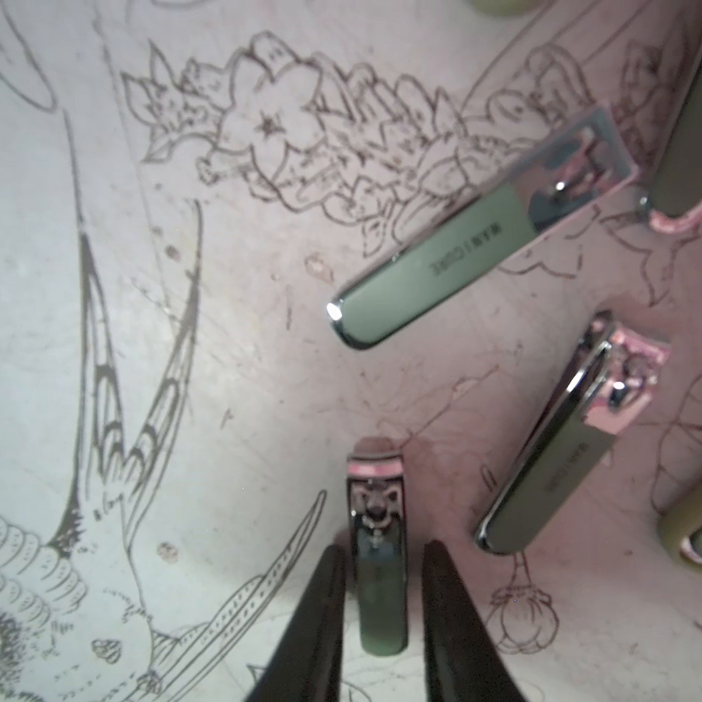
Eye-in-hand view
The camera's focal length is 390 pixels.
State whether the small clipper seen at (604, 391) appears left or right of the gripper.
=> Should be right.
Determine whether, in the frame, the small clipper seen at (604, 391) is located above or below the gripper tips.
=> The small clipper seen at (604, 391) appears above the gripper tips in the frame.
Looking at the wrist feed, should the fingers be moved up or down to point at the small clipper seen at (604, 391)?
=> Needs to go up.
